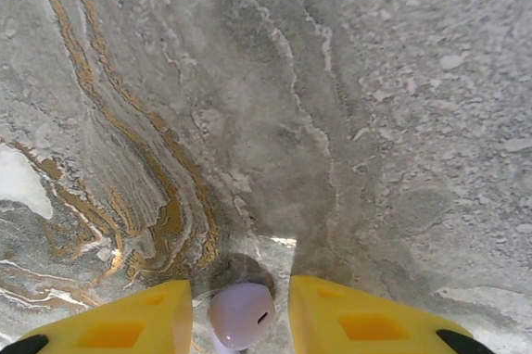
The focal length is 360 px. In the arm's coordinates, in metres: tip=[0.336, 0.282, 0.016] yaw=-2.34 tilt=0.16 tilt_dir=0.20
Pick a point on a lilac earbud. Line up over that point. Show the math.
Lilac earbud: pixel (242, 311)
Where the gripper would land: (240, 294)
Offset right in the picture ≈ 0.001 m
Offset up in the picture ≈ -0.001 m
Picture right, in the arm's axes = (cos(yaw), sin(yaw)) = (cos(-2.34), sin(-2.34)) = (-0.696, -0.718)
Picture up, in the arm's axes = (-sin(yaw), cos(yaw)) = (0.718, -0.696)
Move = offset right × picture right + offset up × picture up = 0.001 × (-0.696, -0.718) + (-0.001) × (0.718, -0.696) = (-0.001, 0.000) m
Target = tip + move = (0.336, 0.282) + (-0.001, 0.000) = (0.335, 0.282) m
Length of the move = √((-0.001)² + 0.000²) = 0.001 m
Already lined up (within 0.02 m)? 0.001 < 0.02, so yes
